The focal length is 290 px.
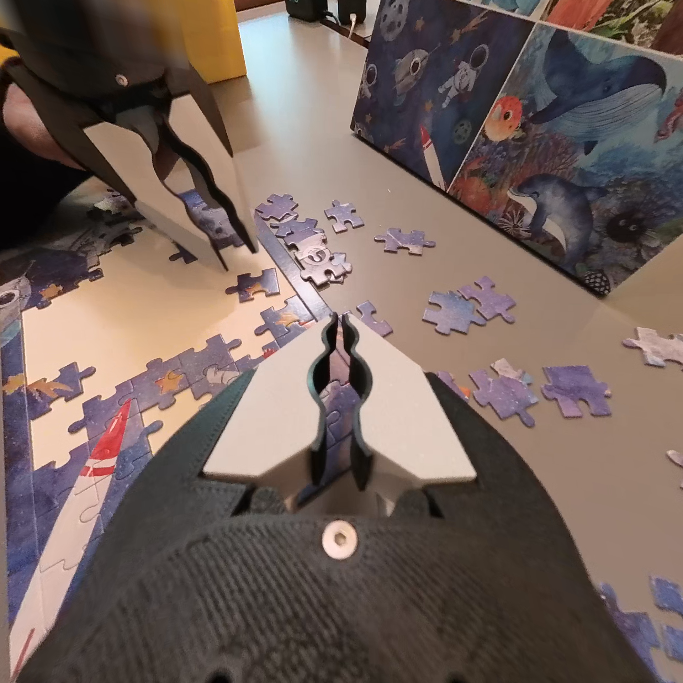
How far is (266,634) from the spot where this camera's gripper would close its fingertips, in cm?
12.6

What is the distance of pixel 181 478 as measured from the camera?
0.063m

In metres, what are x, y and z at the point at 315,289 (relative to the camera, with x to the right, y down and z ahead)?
(-0.020, -0.041, 0.223)

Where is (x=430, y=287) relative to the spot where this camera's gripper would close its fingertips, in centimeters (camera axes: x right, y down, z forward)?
(6.8, -2.6, 6.6)

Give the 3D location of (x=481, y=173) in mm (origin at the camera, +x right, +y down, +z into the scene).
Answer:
(117, -140, 238)

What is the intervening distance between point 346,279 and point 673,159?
20.2 centimetres

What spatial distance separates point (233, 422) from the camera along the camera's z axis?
0.250 ft

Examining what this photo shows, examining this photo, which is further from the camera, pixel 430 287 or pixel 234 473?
pixel 430 287

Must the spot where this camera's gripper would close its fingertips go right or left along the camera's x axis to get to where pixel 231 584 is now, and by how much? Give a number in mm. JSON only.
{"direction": "left", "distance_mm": 17}

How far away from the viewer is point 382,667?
0.123 feet

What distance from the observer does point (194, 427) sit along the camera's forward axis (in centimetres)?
7.5

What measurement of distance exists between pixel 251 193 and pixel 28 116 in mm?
150

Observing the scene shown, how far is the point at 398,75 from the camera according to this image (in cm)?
26.6

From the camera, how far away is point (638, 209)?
17.7 centimetres

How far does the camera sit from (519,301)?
0.208 meters

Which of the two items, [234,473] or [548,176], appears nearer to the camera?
[234,473]

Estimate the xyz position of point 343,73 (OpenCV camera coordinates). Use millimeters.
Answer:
(3, -384, 410)

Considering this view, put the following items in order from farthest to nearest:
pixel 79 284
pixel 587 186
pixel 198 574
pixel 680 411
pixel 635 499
pixel 79 284 → pixel 587 186 → pixel 680 411 → pixel 635 499 → pixel 198 574

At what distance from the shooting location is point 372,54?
27.8 centimetres

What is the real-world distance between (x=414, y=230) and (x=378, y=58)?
18.1cm

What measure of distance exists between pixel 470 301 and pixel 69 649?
22.9 cm

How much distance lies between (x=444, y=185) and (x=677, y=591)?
29.5cm

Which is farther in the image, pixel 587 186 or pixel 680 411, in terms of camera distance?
pixel 587 186

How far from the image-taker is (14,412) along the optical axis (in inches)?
7.23

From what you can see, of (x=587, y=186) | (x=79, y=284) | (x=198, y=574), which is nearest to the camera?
(x=198, y=574)

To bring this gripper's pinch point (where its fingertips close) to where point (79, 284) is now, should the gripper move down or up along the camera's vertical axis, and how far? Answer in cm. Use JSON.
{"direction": "up", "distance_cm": 3.2}

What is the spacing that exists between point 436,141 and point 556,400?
23.7cm
